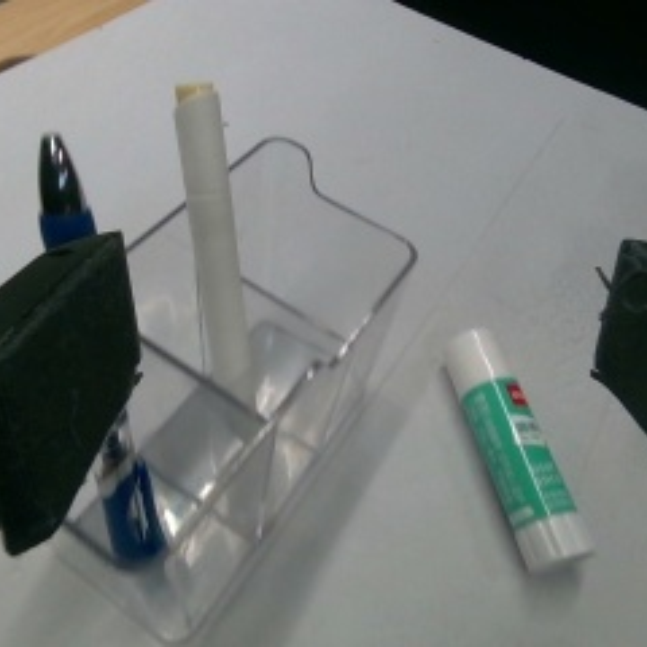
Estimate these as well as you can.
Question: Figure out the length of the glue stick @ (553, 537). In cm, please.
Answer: Judging from the image, the glue stick @ (553, 537) is about 9.5 cm long.

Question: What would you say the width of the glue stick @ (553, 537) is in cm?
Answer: The physical width of the glue stick @ (553, 537) comes out to 2.4 cm.

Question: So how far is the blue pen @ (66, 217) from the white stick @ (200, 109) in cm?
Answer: A string stretched from the blue pen @ (66, 217) to the white stick @ (200, 109) would measure 4.6 cm.

